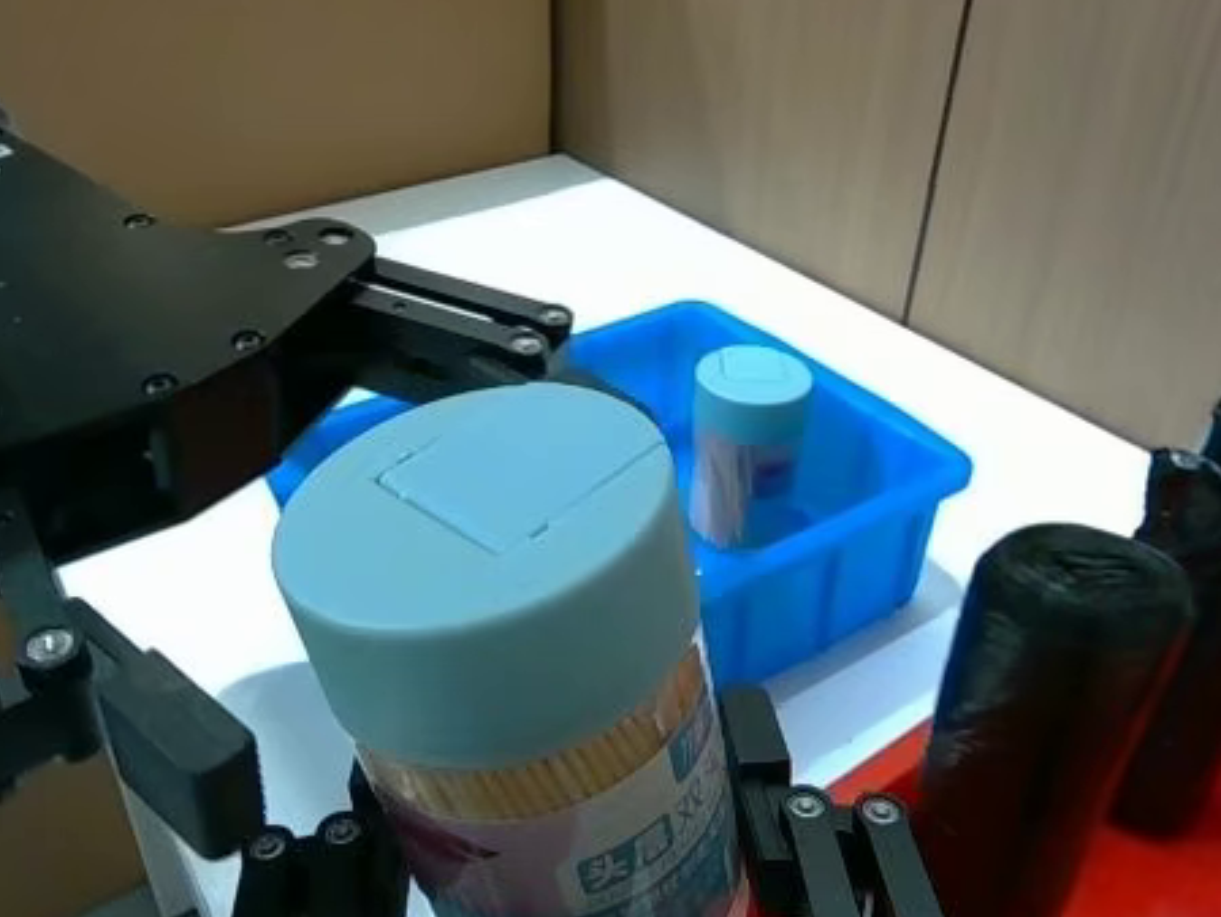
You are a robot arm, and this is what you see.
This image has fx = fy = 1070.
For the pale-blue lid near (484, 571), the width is 4.2cm.
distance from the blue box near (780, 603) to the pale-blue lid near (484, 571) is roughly 31.0cm
